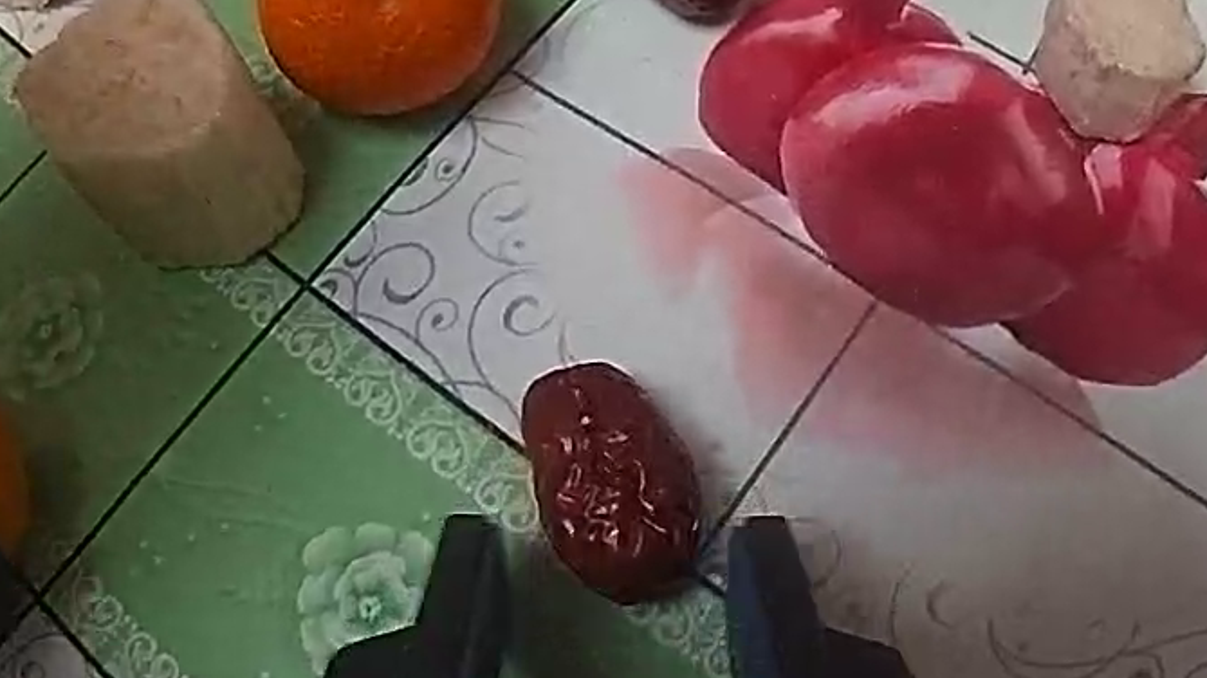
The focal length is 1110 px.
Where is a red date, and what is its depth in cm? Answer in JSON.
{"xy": [608, 485], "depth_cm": 12.8}
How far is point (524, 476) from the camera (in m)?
0.141
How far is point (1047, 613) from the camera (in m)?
0.127
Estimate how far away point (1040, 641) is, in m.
0.125
